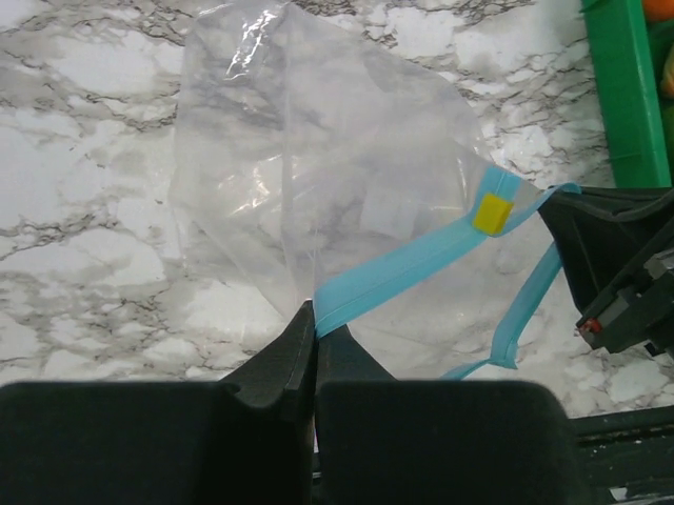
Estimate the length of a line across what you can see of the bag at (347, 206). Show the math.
Physical span ≈ 22.8 cm
Edges: (298, 306), (418, 66)
Apparent span = √((418 - 298)² + (306 - 66)²) = 268 px
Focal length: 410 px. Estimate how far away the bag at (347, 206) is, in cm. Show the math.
Depth = focal length · physical span / apparent span = 410 · 22.8 / 268 = 34.9 cm
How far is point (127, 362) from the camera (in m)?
0.355
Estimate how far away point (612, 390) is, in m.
0.389
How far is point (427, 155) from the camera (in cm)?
35.3
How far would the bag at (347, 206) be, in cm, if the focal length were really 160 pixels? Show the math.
Depth = focal length · physical span / apparent span = 160 · 22.8 / 268 = 13.6 cm
